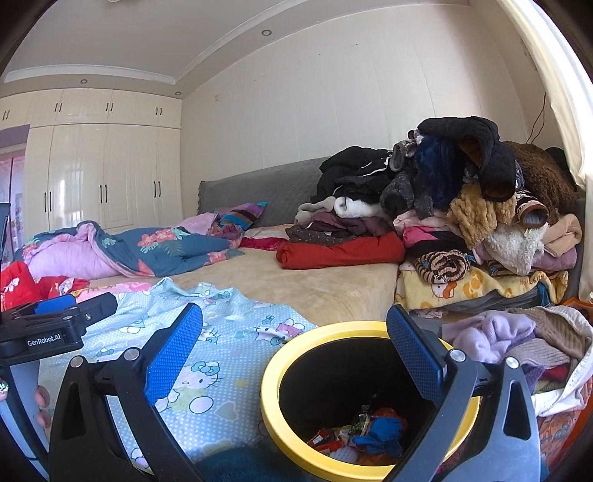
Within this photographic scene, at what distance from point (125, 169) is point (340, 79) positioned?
2696 millimetres

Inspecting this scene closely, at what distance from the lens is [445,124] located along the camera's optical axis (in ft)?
2.206

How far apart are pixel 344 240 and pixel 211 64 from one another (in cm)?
276.9

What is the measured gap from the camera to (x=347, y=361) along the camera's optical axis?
1.098 feet

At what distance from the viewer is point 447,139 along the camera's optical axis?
663 millimetres

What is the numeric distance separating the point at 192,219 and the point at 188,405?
155.7 cm

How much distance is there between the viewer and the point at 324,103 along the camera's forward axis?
1678mm

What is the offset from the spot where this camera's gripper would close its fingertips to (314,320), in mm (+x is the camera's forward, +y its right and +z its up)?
(348, 42, -132)

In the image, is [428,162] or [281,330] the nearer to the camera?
[281,330]

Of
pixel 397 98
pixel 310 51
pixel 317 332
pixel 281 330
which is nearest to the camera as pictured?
pixel 317 332

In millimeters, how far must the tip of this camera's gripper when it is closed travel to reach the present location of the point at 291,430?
141

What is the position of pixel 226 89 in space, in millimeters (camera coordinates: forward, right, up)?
(2240, -845, 1899)

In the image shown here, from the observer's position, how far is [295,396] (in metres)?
0.276

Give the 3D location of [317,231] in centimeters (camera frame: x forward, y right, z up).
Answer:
(99.9, 10.1, 5.4)

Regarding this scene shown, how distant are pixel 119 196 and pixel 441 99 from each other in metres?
3.486

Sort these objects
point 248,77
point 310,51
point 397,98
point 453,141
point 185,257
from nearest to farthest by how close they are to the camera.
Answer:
point 453,141
point 185,257
point 397,98
point 310,51
point 248,77

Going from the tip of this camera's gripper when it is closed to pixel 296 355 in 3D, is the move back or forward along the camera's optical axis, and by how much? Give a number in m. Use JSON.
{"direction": "forward", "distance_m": 0.160}

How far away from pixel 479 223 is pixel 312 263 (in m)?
0.638

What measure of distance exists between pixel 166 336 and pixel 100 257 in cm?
128.4

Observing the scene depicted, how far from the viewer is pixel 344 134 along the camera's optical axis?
1655 millimetres

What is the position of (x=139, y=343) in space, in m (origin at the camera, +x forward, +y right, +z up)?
(0.355, -0.320, -0.206)

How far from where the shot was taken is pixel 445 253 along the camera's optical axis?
676 mm

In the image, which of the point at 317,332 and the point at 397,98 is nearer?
the point at 317,332

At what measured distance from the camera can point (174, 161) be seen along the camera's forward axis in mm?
2847

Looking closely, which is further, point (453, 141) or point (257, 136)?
point (257, 136)

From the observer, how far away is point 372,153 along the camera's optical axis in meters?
1.174

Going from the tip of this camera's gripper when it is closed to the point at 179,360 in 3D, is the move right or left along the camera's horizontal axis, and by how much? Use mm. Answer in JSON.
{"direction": "left", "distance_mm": 53}
